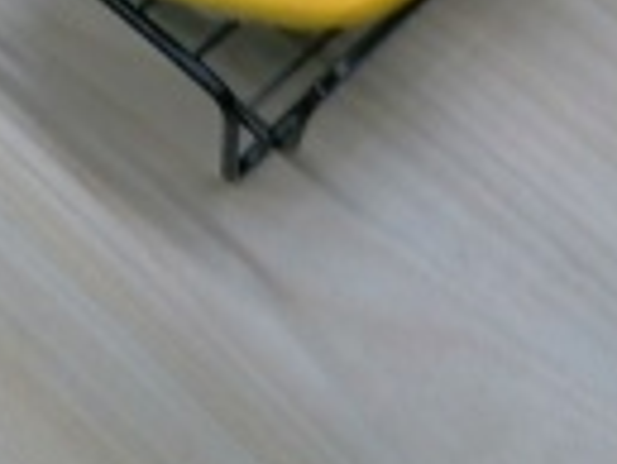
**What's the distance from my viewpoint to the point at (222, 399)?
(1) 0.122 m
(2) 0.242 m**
2

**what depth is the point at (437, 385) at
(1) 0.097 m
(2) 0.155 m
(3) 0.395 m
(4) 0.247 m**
4

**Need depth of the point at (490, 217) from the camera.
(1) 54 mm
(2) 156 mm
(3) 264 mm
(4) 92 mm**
3

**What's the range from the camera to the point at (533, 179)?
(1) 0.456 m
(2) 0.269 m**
2

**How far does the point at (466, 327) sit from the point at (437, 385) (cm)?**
1.6 cm

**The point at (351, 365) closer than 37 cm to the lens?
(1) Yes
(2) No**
1

